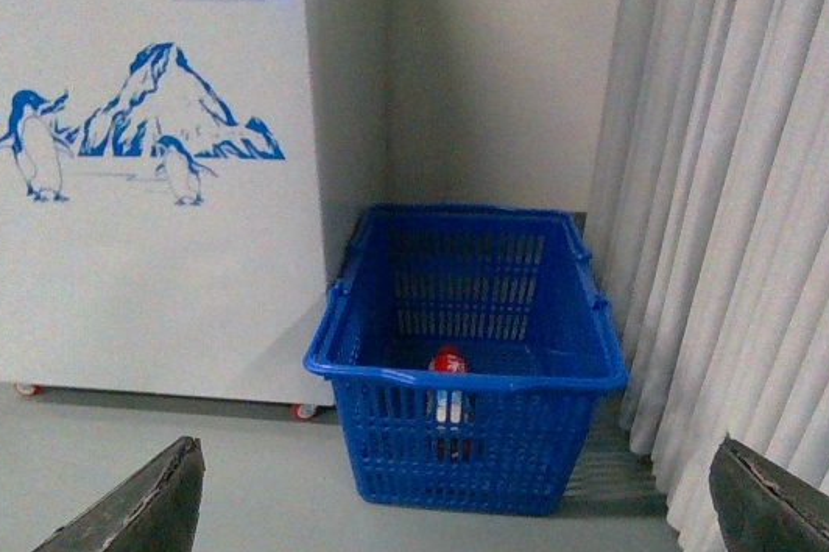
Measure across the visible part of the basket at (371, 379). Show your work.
Physical span ≈ 33.9 cm
Edge pixels: (309, 347), (627, 369)
Span in pixels = √((627 - 309)² + (369 - 347)²) = 319 px
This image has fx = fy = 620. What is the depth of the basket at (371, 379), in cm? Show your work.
Depth = focal length · physical span / span in pixels = 620 · 33.9 / 319 = 65.9 cm
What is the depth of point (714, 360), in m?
0.645
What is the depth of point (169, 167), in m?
0.720
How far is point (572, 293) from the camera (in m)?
0.826
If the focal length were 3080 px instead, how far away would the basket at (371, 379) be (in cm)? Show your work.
Depth = focal length · physical span / span in pixels = 3080 · 33.9 / 319 = 327.3 cm
